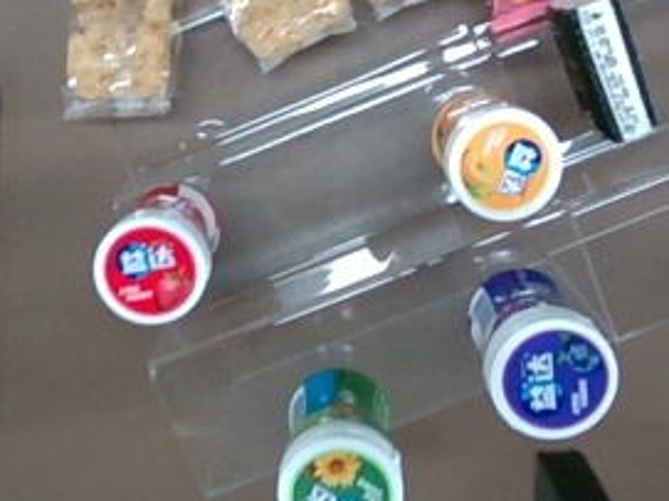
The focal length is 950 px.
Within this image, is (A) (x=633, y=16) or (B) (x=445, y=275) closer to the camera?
(B) (x=445, y=275)

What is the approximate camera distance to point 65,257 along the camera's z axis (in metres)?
0.638

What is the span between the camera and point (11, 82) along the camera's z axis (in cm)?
60.7

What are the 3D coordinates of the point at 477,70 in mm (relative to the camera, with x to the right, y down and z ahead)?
(91, -115, 595)

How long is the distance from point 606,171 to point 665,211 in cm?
5.0

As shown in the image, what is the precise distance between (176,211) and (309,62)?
0.572 ft

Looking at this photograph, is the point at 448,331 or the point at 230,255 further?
the point at 230,255

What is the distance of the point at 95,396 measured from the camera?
663mm

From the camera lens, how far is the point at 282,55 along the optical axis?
55.8 centimetres

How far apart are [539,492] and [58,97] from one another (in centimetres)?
53.1

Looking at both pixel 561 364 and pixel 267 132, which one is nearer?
pixel 561 364

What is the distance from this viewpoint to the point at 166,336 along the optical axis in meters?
0.653

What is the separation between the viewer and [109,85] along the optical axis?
0.553 meters

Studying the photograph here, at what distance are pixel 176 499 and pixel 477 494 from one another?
0.209 meters

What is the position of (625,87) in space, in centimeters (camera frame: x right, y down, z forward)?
(14.5, -8.1, 46.8)

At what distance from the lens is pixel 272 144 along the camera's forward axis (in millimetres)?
613

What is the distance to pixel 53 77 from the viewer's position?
607 millimetres
